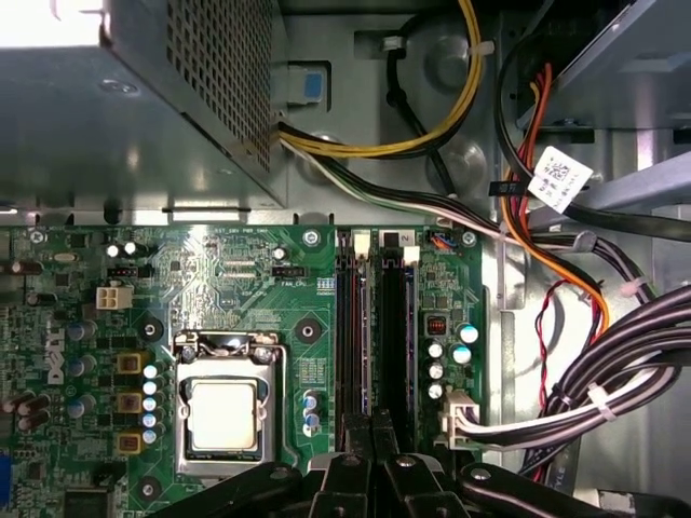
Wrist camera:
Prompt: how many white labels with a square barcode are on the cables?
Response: There is one.

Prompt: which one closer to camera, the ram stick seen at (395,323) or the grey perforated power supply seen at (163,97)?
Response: the grey perforated power supply

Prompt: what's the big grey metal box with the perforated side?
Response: a power supply

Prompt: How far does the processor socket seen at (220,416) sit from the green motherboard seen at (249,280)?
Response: 6.3 cm

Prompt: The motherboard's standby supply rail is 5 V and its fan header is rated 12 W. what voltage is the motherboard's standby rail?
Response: 5 V

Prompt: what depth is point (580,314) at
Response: 20.9 cm

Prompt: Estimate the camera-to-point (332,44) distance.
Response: 21.3 cm

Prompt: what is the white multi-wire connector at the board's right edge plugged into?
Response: the green motherboard

